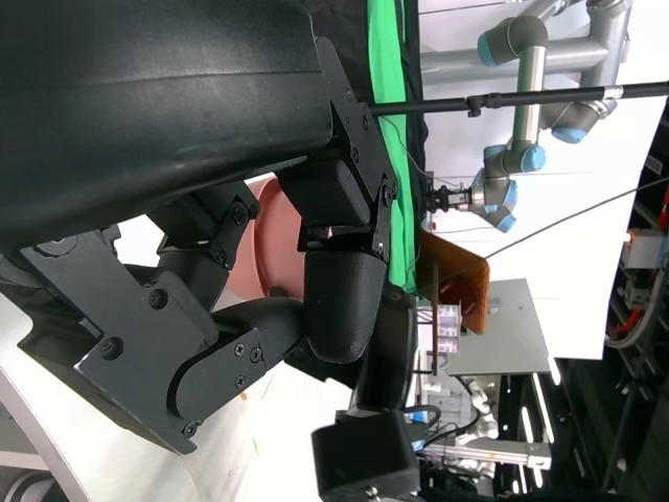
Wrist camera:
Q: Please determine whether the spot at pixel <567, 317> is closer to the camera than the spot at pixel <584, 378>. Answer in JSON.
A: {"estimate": true}
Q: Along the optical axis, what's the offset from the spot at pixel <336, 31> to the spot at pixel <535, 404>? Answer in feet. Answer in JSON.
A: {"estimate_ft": 12.4}
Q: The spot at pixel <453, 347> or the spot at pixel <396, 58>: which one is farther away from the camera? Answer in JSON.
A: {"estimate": "spot at pixel <453, 347>"}
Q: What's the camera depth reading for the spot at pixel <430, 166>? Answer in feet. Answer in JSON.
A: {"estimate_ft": 7.0}
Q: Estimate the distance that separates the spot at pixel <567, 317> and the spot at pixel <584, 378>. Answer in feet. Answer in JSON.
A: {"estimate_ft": 7.6}
